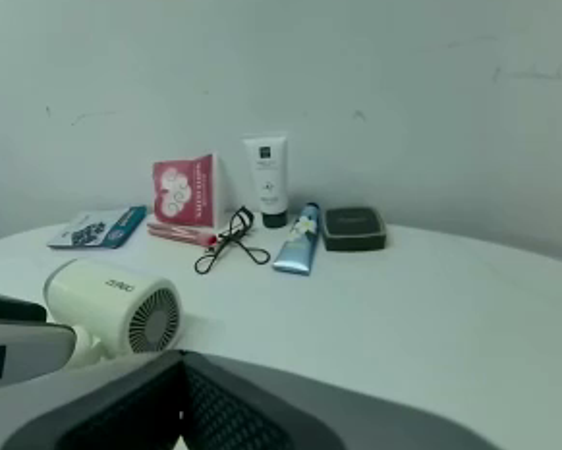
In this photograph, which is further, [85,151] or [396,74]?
[85,151]

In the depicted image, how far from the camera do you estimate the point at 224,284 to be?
0.973 feet

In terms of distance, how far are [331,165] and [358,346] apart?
0.212m

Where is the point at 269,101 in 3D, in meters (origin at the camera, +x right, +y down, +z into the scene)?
(-0.008, -0.147, 0.338)

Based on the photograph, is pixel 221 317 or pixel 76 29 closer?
pixel 221 317

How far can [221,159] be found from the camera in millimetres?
386

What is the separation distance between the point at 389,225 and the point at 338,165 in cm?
9.3

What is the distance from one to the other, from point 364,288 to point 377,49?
241mm

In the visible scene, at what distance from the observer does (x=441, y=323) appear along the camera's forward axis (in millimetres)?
242

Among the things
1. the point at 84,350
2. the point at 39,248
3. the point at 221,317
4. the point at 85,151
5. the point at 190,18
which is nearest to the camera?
the point at 84,350

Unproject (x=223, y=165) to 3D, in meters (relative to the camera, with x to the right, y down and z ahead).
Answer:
(-0.076, -0.082, 0.388)

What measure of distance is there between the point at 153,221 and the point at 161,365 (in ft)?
1.223

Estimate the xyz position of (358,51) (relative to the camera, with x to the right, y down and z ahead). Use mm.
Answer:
(91, -181, 296)

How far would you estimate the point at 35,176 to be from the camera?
18.62 inches

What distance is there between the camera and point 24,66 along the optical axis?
35.0 centimetres

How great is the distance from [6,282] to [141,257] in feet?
0.736

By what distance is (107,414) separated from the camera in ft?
0.193

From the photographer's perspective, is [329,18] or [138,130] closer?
[329,18]

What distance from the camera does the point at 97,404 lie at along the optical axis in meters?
0.060

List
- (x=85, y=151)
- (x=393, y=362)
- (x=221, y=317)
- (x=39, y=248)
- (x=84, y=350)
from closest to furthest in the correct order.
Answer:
(x=84, y=350) → (x=393, y=362) → (x=221, y=317) → (x=39, y=248) → (x=85, y=151)

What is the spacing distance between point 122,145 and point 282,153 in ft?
0.853

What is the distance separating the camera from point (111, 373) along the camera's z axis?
0.253ft

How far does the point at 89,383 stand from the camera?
0.226ft
